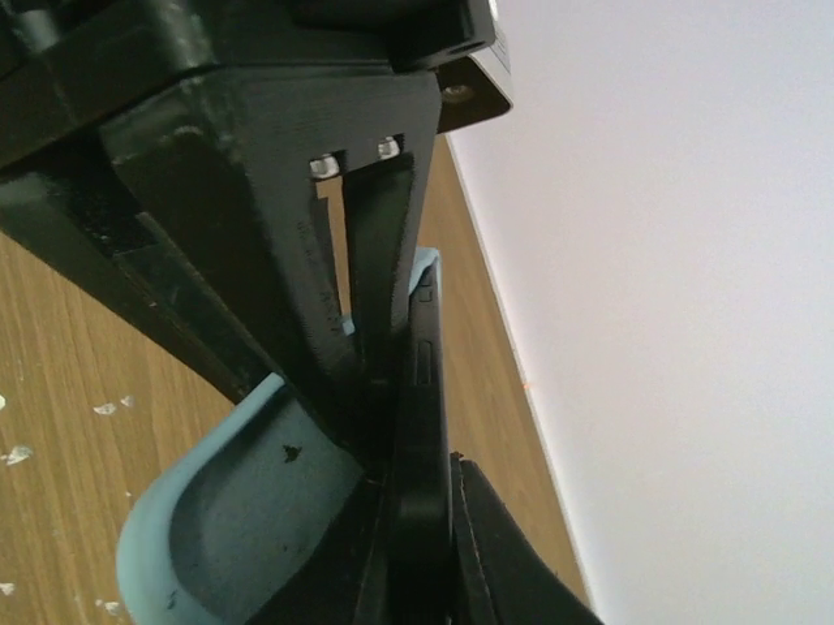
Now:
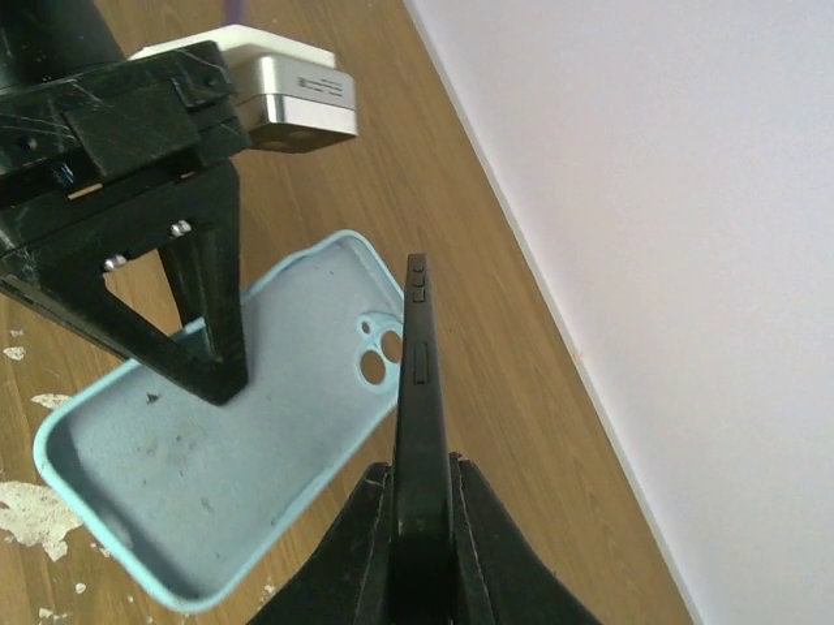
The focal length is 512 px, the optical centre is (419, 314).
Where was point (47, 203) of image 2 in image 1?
moved
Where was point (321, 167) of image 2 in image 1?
hidden
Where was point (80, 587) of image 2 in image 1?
out of view
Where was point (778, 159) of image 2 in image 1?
[752, 229]
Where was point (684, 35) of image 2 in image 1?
[683, 95]
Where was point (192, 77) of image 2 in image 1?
moved
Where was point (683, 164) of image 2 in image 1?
[662, 217]
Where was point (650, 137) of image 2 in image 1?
[635, 185]
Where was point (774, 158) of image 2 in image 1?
[749, 227]
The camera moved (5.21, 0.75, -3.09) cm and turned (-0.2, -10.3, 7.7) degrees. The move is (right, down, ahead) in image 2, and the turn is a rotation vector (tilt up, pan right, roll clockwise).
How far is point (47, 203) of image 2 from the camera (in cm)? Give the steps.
Match in image 1: it moved, so can't triangulate
Depth ~ 12.1 cm
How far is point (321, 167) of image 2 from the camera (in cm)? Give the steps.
Match in image 1: hidden, so can't triangulate
Depth ~ 44.6 cm
